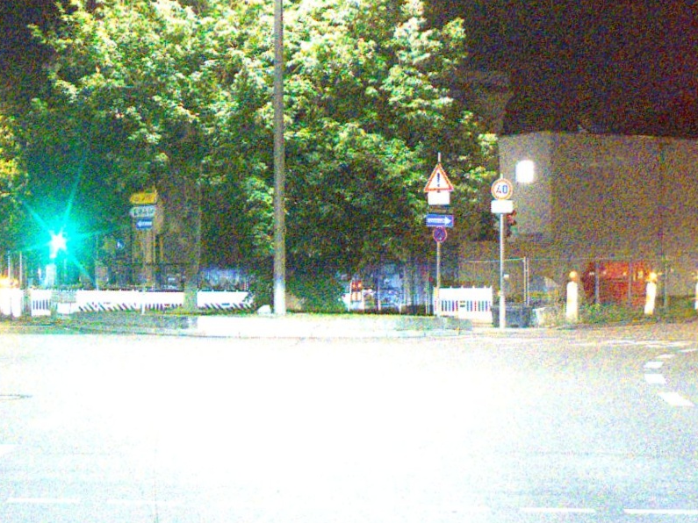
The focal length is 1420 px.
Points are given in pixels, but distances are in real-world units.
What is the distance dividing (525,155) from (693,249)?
1211cm

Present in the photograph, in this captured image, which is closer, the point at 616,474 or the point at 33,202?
the point at 616,474

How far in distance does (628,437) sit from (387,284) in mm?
44211

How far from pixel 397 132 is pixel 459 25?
399 centimetres

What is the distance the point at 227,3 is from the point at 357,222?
869 centimetres

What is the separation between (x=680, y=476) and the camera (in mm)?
11207

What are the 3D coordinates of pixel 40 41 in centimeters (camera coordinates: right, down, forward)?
(-924, -633, 4200)

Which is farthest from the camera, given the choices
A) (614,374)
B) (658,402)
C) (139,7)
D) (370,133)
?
(370,133)

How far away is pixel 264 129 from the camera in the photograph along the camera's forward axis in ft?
155

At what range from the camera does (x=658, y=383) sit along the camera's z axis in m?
19.3

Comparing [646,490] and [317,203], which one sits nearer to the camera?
[646,490]

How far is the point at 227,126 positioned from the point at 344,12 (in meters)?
6.64

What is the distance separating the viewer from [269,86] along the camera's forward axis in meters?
41.4

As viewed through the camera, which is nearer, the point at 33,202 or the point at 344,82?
the point at 344,82

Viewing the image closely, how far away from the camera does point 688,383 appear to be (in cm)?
1925

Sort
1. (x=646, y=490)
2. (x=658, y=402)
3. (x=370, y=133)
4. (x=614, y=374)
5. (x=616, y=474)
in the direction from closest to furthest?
(x=646, y=490) → (x=616, y=474) → (x=658, y=402) → (x=614, y=374) → (x=370, y=133)

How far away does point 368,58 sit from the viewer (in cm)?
4392

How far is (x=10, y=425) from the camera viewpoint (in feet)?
47.5

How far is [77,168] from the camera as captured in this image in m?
56.9

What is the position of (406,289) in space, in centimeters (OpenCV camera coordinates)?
(229, 108, 5807)

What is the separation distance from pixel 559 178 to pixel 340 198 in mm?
31940

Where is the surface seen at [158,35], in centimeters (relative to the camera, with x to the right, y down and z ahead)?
(-569, -645, 4204)

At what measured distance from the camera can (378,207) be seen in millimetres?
43854
